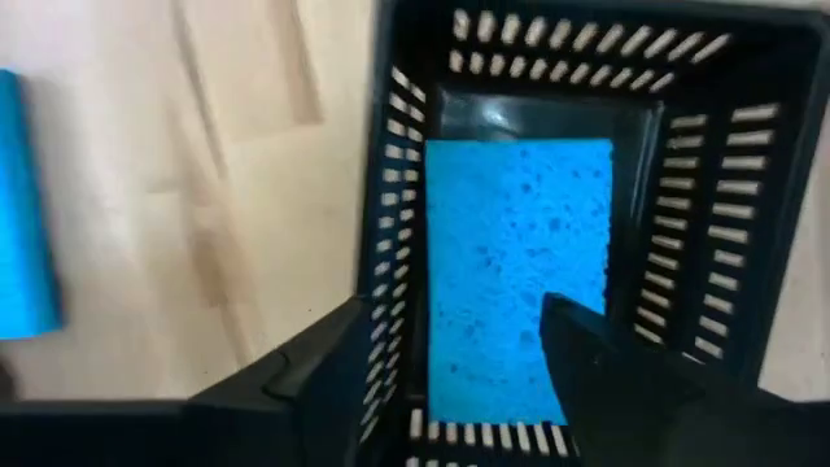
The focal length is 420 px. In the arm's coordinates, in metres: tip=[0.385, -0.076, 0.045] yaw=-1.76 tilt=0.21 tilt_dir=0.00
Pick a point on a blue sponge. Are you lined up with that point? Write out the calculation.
Blue sponge: at (520, 271)
Where the gripper would land: (452, 276)
Gap right in the image ~ 0.024 m
Gap up in the image ~ 0.002 m
Image right, in the arm's axes = (cos(yaw), sin(yaw)) = (cos(-1.76), sin(-1.76)) = (-0.188, -0.982)
Image up, in the arm's axes = (-sin(yaw), cos(yaw)) = (0.982, -0.188)
Move = gap right * image right + gap up * image up = 0.024 * (-0.188, -0.982) + 0.002 * (0.982, -0.188) = (-0.003, -0.024) m
New position = tip + move = (0.385, -0.076) + (-0.003, -0.024) = (0.382, -0.100) m
Distance to move = sqrt((-0.003)**2 + (-0.024)**2) = 0.024 m
Lined up (within 0.02 m)? 0.024 >= 0.02, so no
